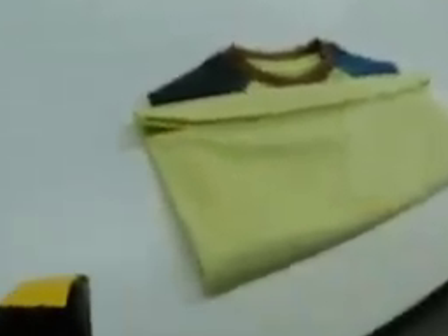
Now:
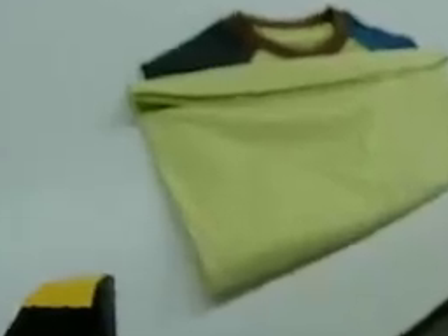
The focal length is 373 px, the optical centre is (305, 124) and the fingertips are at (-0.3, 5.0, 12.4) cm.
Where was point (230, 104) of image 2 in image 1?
[227, 127]
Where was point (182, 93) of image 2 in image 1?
[184, 118]
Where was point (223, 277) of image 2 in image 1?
[217, 272]
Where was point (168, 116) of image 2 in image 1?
[172, 138]
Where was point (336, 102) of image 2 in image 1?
[323, 123]
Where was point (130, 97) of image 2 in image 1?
[137, 122]
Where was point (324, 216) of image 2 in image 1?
[310, 221]
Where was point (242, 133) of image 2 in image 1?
[238, 152]
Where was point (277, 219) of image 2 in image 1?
[269, 224]
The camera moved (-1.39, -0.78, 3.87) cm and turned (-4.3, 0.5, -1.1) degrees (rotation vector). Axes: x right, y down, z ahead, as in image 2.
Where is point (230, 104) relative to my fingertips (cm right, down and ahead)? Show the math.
In image 1: (227, 127)
Lens distortion: small
Without the rotation = (227, 127) rotated by (4.3, -0.5, 1.1) degrees = (224, 97)
Shift in y = 97 - 104 = -7 px, too small to triangulate
Estimated depth ≈ 28.2 cm
Right of the camera ≈ -5.8 cm
Down from the camera ≈ -1.6 cm
From the fingertips = (right, down, depth) - fingertips = (-5.8, -1.6, 28.2) - (-0.3, 5.0, 12.4) = (-5.5, -6.6, 15.8) cm
If I closed now, would that point be between the fingertips? no
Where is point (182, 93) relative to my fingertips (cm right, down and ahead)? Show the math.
In image 1: (184, 118)
Lens distortion: small
Without the rotation = (184, 118) rotated by (4.3, -0.5, 1.1) degrees = (180, 87)
Shift in y = 87 - 93 = -6 px, too small to triangulate
Estimated depth ≈ 26.3 cm
Right of the camera ≈ -9.0 cm
Down from the camera ≈ -2.3 cm
From the fingertips = (right, down, depth) - fingertips = (-9.0, -2.3, 26.3) - (-0.3, 5.0, 12.4) = (-8.7, -7.3, 13.9) cm
If I closed now, would that point be between the fingertips? no
